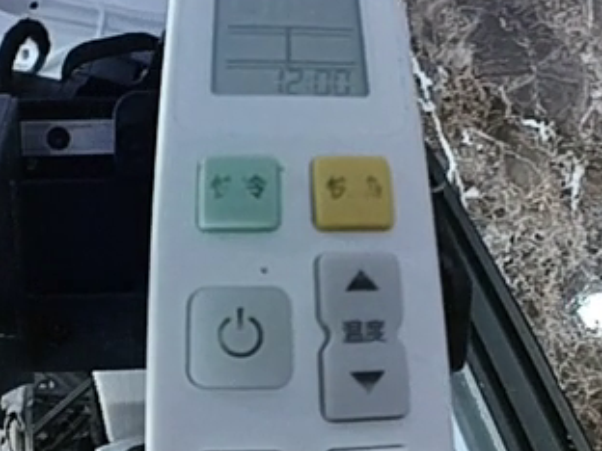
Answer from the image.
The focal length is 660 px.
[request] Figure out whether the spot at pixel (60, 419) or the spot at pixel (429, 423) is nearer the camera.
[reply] The spot at pixel (429, 423) is the nearer one.
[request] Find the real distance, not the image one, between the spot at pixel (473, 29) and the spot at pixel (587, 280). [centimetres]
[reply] Estimated: 20.9cm.
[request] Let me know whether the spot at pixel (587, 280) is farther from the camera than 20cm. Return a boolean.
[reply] true
